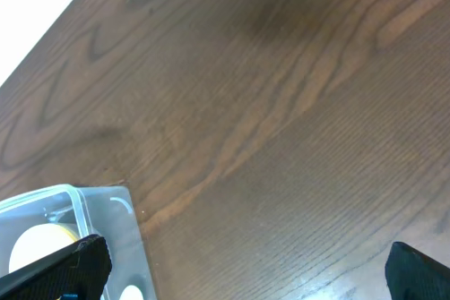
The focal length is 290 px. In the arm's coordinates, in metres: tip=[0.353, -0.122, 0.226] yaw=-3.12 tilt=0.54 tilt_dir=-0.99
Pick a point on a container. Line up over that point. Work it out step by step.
Container: at (90, 208)
Going straight down, the gripper lands at: (309, 193)
Gap right in the picture ≈ -0.217 m
Gap up in the picture ≈ -0.016 m
Picture right, in the arm's axes = (cos(yaw), sin(yaw)) = (cos(-3.12), sin(-3.12)) = (-1.000, -0.022)
Picture up, in the arm's axes = (-sin(yaw), cos(yaw)) = (0.022, -1.000)
Move = gap right × picture right + gap up × picture up = -0.217 × (-1.000, -0.022) + (-0.016) × (0.022, -1.000) = (0.217, 0.021) m
Goal = tip + move = (0.353, -0.122) + (0.217, 0.021) = (0.570, -0.101) m
Length of the move = √(0.217² + 0.021²) = 0.218 m
Lined up before moving (within 0.02 m)? 0.218 ≥ 0.02, so no
